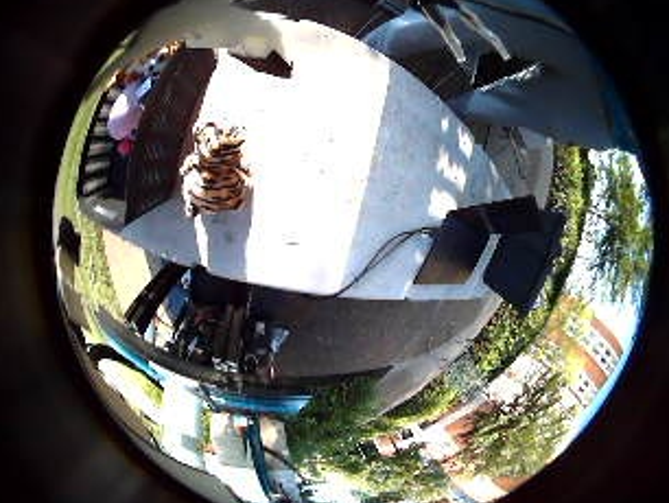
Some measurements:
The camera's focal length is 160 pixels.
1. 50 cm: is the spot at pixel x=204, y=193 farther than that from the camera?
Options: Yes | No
No
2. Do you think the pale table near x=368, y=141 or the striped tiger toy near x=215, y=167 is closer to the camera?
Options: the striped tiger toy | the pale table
the striped tiger toy
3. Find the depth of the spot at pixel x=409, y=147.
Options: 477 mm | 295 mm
295 mm
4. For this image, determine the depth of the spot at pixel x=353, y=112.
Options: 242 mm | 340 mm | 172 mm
242 mm
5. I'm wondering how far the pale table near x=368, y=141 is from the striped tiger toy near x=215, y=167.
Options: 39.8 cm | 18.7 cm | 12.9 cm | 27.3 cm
27.3 cm
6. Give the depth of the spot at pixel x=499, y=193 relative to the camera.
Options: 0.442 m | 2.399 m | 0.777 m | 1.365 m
0.442 m
